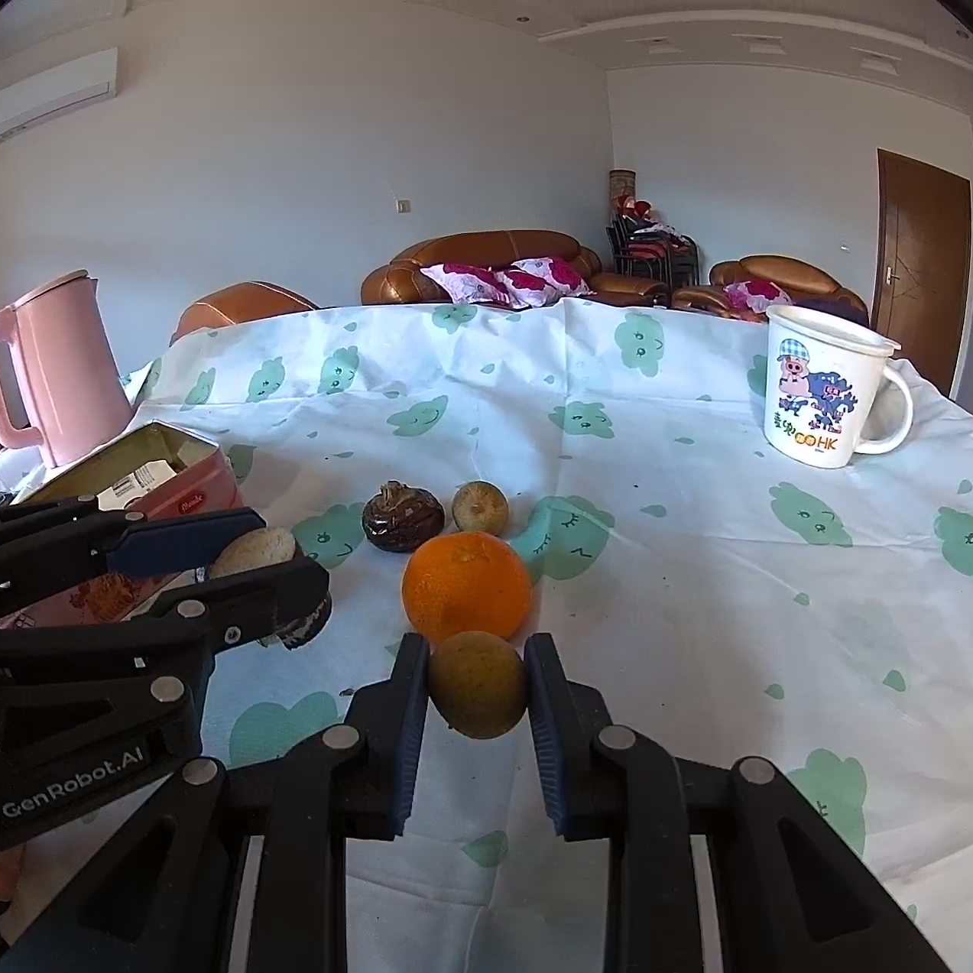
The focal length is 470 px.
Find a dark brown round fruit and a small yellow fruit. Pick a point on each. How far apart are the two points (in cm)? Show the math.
Dark brown round fruit: at (400, 519), depth ~ 21.1 cm
Small yellow fruit: at (477, 677), depth ~ 10.4 cm
Offset in the image plane ~ 5.1 cm
Depth offset = 21.1 - 10.4 = 10.7 cm
Distance = sqrt(offset in the image plane**2 + depth offset**2) = sqrt(5.1**2 + 10.7**2) = 11.9 cm
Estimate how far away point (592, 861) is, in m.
0.100
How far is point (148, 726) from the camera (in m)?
0.064
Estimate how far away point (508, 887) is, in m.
0.096
